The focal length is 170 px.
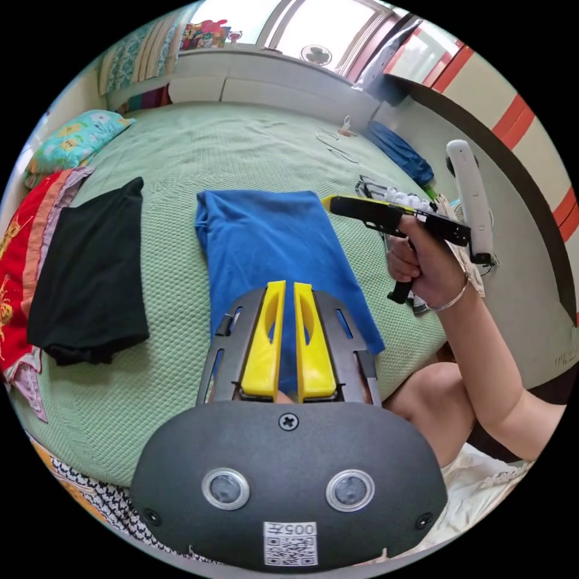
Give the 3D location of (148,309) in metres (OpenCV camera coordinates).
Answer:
(-0.226, 0.024, 0.208)

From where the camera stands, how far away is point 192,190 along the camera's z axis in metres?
0.310

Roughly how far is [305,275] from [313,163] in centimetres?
51.0

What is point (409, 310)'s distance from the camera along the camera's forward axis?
15.51 inches

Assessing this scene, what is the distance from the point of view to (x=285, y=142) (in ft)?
1.861

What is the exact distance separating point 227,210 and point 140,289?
0.213m

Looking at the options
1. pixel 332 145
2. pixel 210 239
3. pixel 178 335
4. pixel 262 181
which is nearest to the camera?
pixel 178 335

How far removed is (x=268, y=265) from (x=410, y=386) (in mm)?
429

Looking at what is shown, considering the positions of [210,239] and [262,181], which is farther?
[262,181]

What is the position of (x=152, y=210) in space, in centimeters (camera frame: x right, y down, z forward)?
(-29.8, -17.8, 26.2)

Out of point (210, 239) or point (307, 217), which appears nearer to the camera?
point (210, 239)

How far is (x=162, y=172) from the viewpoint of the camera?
0.313 m

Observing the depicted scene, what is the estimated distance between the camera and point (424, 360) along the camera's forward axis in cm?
38.3

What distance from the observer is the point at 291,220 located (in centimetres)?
35.5

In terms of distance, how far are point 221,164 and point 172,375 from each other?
1.712 feet

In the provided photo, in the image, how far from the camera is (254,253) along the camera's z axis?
0.951 ft

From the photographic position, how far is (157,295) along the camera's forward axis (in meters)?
0.220

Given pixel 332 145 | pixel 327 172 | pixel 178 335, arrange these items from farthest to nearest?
1. pixel 332 145
2. pixel 327 172
3. pixel 178 335

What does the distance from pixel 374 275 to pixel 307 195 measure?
0.897 ft

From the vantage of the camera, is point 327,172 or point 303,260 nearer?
point 303,260

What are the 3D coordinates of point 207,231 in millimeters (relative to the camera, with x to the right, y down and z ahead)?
(-147, -109, 264)

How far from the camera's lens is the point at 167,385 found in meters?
0.190

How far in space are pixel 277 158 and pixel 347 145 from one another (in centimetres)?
81.0
